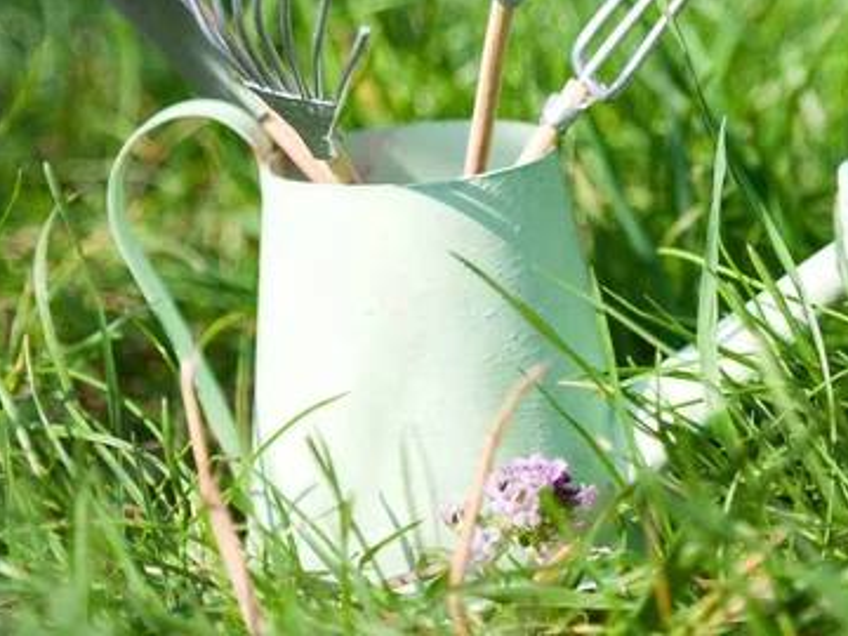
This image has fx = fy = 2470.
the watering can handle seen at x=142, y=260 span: 81 millimeters
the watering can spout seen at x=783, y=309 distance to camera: 586 millimeters
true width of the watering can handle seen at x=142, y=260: 39 millimeters
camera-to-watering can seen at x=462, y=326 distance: 569 millimeters
